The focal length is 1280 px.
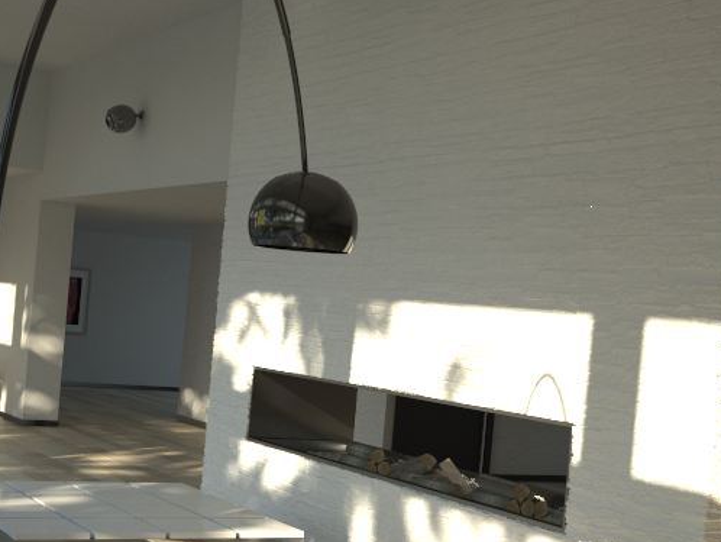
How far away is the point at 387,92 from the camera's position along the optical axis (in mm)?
6067

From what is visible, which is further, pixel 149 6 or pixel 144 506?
pixel 149 6

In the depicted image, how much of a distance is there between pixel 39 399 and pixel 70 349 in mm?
4881

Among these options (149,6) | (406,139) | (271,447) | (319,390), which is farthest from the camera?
(149,6)

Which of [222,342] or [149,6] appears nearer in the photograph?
[222,342]

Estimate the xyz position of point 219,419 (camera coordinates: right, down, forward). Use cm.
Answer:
(-80, 85, 725)

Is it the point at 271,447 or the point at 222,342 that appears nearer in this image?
the point at 271,447

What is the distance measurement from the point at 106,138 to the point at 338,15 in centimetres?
362

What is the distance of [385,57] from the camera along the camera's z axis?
611cm

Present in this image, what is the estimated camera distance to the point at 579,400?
15.6 feet

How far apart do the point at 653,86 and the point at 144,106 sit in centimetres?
515

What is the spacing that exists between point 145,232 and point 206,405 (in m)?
3.63

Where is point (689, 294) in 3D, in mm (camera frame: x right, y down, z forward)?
(1089, 82, 4374)

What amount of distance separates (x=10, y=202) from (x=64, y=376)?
4517mm

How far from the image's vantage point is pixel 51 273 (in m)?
11.0

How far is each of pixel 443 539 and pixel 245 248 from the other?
2.39 m

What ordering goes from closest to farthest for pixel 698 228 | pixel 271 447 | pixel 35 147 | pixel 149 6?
1. pixel 698 228
2. pixel 271 447
3. pixel 149 6
4. pixel 35 147

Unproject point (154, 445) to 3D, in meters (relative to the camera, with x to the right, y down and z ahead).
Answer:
(-1.68, 1.42, 10.31)

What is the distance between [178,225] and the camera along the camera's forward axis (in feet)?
42.8

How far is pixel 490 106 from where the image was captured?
17.7ft

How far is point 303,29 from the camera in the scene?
22.4 ft

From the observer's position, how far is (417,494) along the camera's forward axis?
556cm

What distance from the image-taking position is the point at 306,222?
3.16 m
